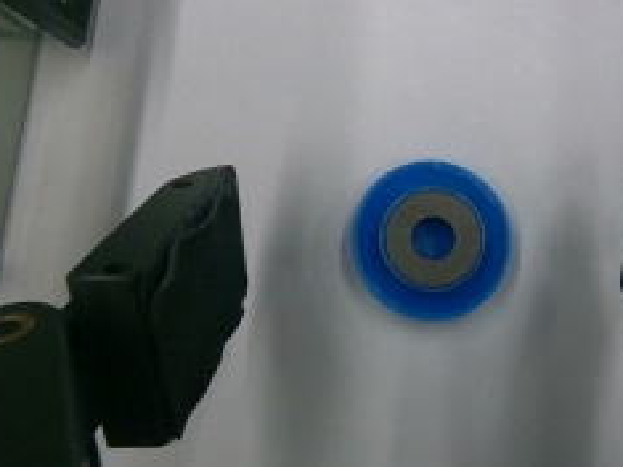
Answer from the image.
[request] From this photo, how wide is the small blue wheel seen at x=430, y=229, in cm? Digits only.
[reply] 2.9
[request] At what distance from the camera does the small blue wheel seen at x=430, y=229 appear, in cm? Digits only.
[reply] 10.6
